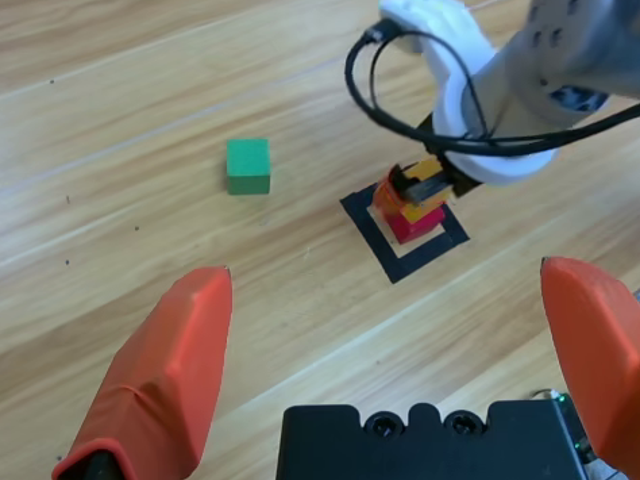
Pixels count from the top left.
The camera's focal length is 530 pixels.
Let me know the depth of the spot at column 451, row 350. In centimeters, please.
50.8 centimeters

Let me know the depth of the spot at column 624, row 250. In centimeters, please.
57.3 centimeters

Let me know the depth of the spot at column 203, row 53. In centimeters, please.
59.8 centimeters

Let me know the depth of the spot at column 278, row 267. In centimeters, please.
51.9 centimeters

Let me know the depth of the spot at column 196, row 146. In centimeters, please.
55.6 centimeters

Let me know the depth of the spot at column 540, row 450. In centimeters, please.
7.0 centimeters

